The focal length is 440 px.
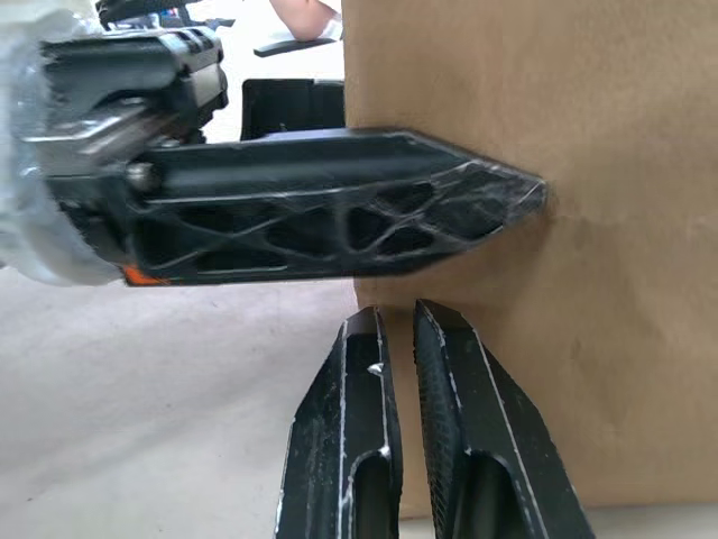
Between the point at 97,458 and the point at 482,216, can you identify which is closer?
the point at 482,216

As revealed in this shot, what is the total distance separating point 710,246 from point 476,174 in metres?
0.047

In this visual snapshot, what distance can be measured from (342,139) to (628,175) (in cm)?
5.3

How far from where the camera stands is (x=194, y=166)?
74 mm

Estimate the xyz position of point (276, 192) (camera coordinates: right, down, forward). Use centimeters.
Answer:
(-1.3, -1.3, 7.7)

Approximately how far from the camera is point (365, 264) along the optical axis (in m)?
0.078

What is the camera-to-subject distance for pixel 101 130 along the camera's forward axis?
0.239 feet

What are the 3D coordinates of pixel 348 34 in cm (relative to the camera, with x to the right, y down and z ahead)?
(-0.1, -4.3, 7.9)

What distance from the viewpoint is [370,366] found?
0.226ft

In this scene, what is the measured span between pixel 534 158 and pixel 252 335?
124 mm

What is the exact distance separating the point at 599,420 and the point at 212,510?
0.334 ft

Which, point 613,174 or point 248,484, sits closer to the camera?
point 613,174

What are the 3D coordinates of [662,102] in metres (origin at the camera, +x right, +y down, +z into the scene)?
(0.054, -0.029, 0.076)

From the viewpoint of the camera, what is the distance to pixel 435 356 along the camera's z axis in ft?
0.242

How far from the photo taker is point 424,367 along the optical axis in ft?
0.263

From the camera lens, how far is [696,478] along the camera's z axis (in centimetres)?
9.6

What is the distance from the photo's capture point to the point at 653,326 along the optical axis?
0.292 feet

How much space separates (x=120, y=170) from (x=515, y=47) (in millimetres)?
72

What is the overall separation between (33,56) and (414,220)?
8.2cm

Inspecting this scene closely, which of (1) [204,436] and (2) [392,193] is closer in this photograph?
(2) [392,193]

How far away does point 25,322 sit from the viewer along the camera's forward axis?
0.195 meters
